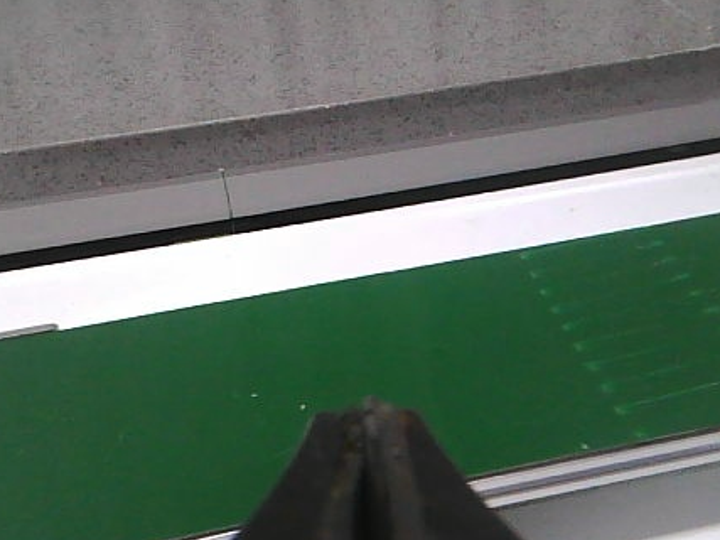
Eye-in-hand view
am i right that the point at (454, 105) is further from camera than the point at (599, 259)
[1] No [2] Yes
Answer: [2] Yes
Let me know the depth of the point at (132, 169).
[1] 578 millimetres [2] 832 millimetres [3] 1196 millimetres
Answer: [1] 578 millimetres
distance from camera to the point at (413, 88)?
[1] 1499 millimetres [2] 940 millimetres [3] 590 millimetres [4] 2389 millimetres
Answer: [3] 590 millimetres
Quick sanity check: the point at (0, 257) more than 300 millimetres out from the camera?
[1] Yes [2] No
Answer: [1] Yes
